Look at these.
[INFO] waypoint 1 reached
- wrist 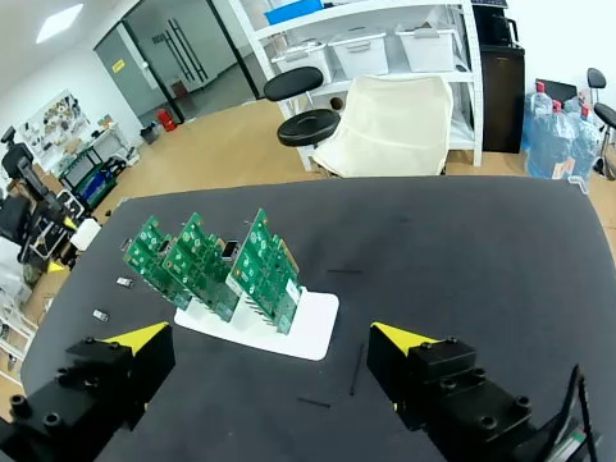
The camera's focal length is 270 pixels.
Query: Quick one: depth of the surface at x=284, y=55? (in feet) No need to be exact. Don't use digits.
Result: four feet
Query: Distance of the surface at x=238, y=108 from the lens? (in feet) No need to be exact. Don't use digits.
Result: eleven feet
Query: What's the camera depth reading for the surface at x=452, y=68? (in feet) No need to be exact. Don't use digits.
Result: three feet
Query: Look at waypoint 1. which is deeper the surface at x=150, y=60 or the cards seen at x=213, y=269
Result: the surface at x=150, y=60
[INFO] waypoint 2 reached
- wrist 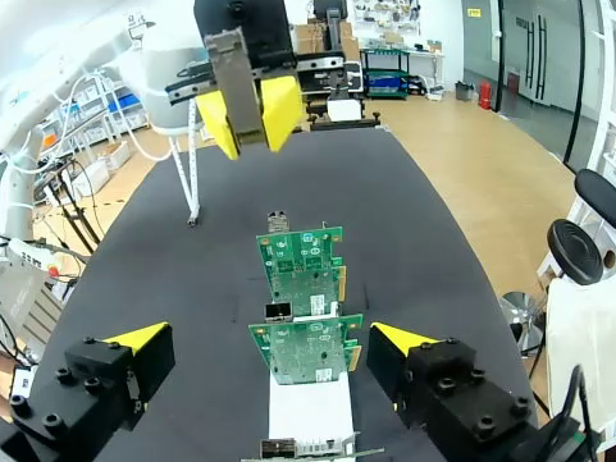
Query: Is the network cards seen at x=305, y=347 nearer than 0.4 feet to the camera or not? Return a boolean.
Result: false
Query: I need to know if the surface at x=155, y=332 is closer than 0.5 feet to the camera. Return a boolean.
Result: true
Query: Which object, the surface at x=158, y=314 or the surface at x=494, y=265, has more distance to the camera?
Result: the surface at x=494, y=265
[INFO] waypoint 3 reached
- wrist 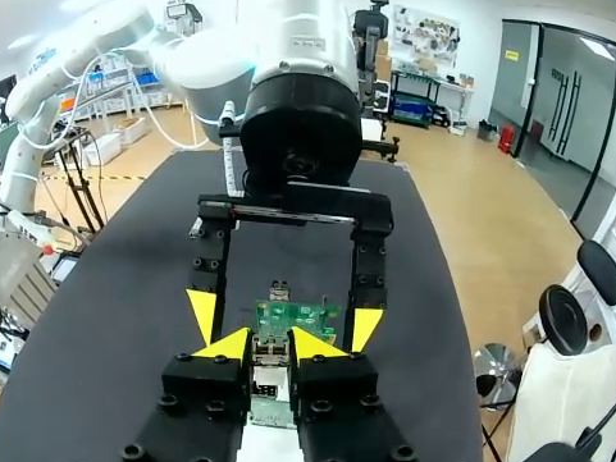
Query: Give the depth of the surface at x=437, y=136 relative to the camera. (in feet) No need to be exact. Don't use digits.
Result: ten feet
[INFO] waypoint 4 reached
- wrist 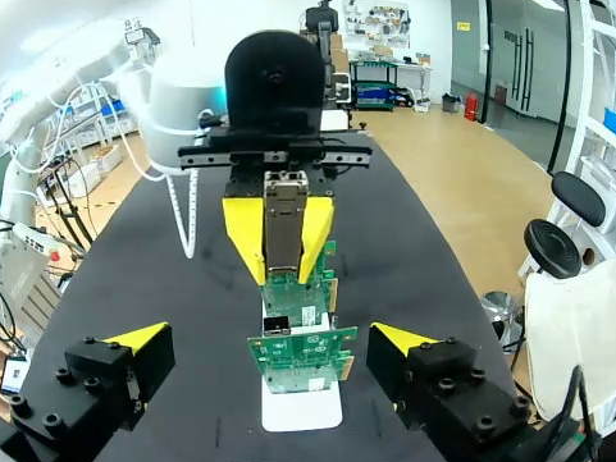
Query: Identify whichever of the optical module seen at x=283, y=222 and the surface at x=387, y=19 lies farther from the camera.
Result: the surface at x=387, y=19
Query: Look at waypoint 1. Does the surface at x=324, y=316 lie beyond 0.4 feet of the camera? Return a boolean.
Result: true
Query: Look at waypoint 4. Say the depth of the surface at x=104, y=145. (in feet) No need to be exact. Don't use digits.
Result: ten feet
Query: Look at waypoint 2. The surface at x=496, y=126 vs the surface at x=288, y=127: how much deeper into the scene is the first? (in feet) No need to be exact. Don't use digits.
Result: eight feet
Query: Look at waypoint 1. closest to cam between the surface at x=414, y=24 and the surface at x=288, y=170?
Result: the surface at x=414, y=24
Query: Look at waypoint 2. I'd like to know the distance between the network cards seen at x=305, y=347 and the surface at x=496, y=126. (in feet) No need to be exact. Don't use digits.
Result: twelve feet
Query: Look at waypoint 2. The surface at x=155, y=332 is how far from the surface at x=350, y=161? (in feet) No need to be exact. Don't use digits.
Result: two feet
